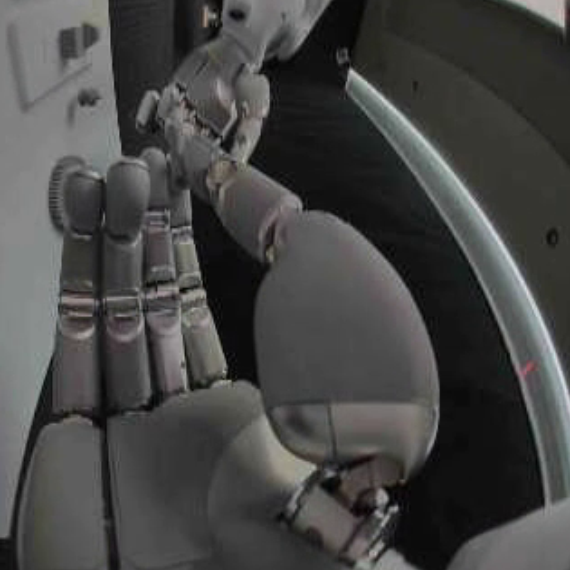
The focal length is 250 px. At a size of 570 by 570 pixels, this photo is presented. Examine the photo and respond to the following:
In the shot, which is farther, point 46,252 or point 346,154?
point 346,154

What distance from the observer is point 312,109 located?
1.953 metres

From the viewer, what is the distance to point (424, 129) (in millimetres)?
1699

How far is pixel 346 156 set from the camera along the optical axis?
1.619 m

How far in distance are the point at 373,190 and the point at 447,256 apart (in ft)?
1.856

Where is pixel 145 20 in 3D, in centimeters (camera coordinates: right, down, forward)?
(-22.4, -36.7, 26.5)

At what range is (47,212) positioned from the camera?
133 millimetres

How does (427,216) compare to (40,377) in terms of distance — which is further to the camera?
(427,216)

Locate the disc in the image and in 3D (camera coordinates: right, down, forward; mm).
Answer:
(57, 189), at (-189, -60, 135)

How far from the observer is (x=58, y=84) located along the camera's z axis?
10.8 centimetres

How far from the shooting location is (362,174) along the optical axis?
1539mm

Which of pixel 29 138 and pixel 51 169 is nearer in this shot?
pixel 29 138

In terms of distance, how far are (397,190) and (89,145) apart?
1.734 metres

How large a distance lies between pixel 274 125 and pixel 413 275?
122.0 cm

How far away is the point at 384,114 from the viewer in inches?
81.35

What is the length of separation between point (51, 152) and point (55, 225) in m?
0.054

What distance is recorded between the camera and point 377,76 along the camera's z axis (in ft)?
6.982

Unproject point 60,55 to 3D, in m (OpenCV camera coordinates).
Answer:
(-0.174, -0.147, 0.099)
